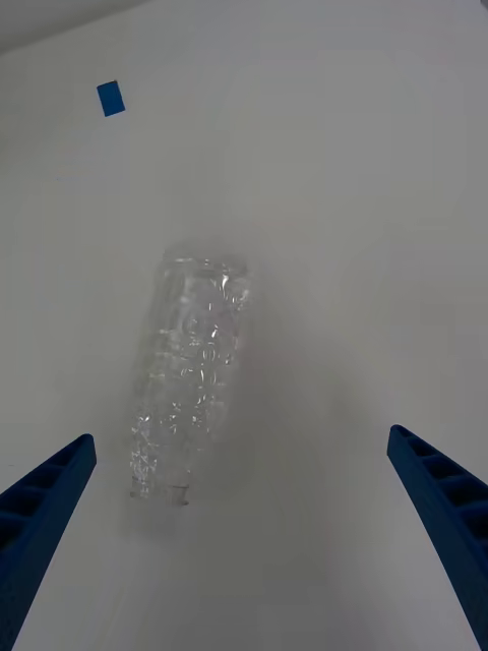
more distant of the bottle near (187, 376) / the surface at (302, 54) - The surface at (302, 54).
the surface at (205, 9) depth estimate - 37.6 cm.
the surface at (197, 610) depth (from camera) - 22.0 cm.
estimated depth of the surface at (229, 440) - 24.8 cm.
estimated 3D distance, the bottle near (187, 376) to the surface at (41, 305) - 12.3 cm.
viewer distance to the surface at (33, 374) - 27.3 cm.
